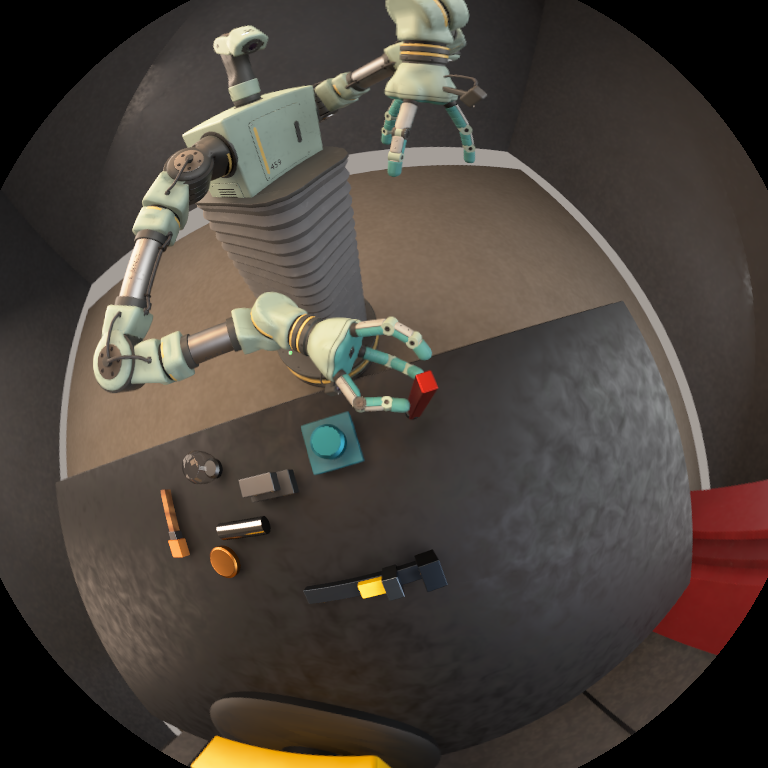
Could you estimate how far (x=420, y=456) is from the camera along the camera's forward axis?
1.651 ft

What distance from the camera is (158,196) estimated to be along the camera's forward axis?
22.8 centimetres

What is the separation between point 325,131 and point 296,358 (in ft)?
10.040

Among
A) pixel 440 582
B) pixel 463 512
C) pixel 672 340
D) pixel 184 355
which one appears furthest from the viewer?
pixel 672 340

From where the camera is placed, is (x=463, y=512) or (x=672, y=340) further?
(x=672, y=340)

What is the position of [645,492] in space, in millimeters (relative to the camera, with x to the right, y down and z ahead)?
(779, 323, 438)

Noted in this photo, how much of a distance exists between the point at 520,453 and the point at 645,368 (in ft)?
2.072

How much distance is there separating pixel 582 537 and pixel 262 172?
1120mm

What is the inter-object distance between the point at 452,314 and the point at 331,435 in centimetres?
137.5

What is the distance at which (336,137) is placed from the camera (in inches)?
84.60

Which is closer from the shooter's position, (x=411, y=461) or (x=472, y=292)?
(x=411, y=461)

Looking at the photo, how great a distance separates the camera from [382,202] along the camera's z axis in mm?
2005

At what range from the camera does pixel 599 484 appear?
0.462 m

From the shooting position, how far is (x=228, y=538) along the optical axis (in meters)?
0.413

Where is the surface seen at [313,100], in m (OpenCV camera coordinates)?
(-0.168, -0.675, 0.331)

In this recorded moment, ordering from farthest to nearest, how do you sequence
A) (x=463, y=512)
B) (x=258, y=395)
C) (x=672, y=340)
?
(x=672, y=340), (x=258, y=395), (x=463, y=512)

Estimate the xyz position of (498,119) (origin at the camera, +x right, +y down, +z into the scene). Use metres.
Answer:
(1.681, -3.883, 2.091)

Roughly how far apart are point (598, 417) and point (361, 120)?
372.9 centimetres

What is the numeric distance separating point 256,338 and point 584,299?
240.7 centimetres

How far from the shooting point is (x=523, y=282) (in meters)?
1.695

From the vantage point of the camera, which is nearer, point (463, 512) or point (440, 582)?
point (440, 582)

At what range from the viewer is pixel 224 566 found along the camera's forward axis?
1.306 feet

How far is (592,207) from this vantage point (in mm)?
1940
